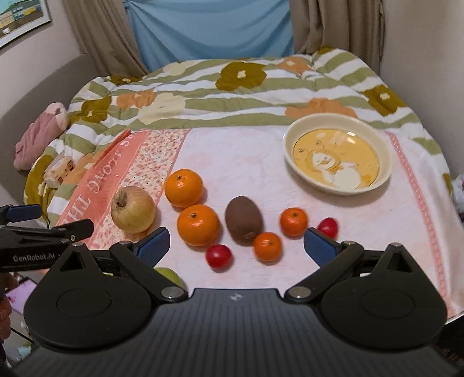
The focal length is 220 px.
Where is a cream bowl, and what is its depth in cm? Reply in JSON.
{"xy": [313, 122], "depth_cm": 40.0}
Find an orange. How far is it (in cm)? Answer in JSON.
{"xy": [199, 225], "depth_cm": 26.7}
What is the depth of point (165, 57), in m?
1.439
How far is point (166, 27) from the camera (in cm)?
125.3
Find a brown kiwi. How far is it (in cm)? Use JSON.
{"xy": [244, 219], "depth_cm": 27.1}
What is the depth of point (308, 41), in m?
1.081
